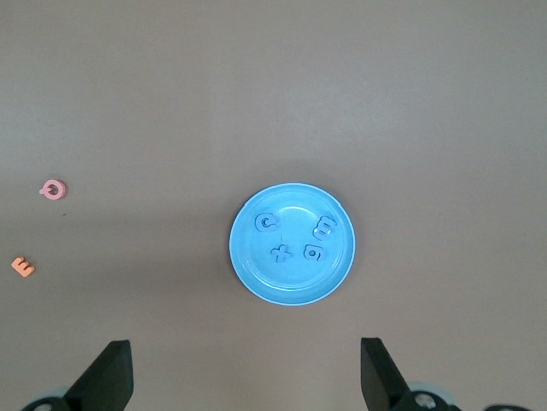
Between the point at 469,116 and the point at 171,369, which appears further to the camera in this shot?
the point at 171,369

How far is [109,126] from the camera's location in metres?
0.613

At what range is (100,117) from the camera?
611 millimetres

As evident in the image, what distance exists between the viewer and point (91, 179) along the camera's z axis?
0.624m

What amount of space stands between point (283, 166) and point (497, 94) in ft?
1.168

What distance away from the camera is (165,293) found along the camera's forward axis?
2.130 ft

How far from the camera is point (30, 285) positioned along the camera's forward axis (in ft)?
2.125

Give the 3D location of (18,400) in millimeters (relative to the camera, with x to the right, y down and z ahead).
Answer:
(-449, 343, 675)

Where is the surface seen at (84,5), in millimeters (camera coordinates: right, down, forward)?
(-291, -308, 589)

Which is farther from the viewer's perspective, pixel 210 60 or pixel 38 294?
pixel 38 294

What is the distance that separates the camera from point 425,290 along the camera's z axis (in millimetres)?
648

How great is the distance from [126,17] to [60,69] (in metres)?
0.133

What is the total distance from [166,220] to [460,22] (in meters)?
0.555

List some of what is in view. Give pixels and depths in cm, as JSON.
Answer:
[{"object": "blue letters", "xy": [312, 253], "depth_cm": 63.2}, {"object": "blue plate", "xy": [249, 262], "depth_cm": 63.3}]

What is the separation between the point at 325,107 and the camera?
0.609 metres

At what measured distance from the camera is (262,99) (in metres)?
0.608

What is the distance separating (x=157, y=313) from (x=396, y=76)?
54.7cm
